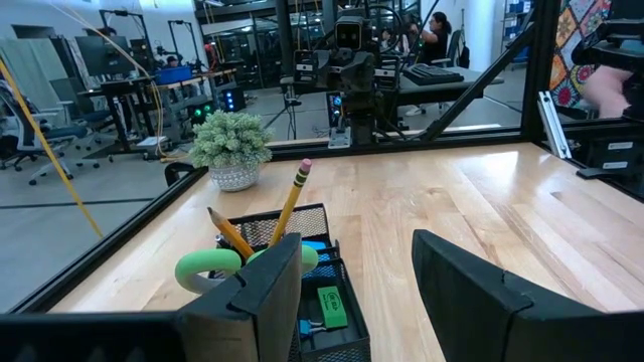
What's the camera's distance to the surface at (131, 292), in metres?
That's 0.378 m.
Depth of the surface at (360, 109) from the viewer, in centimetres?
Around 71.7 cm.
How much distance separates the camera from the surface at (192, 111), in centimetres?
The camera is 508.6 cm from the surface at (192, 111).
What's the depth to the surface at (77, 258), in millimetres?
428 mm from the camera.
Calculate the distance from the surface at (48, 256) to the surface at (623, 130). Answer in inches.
120.7 in
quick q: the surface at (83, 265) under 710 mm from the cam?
yep
